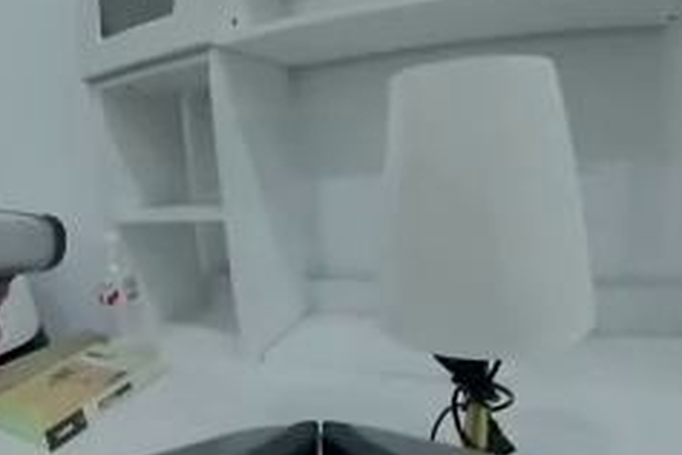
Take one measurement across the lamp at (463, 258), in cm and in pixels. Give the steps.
True span ≈ 12.8 cm
Edge pixels: (382, 268), (585, 244)
Span in pixels = √((585 - 382)² + (268 - 244)²) = 204 px
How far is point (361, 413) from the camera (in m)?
0.530
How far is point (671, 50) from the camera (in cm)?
56.5
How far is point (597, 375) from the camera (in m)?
0.533
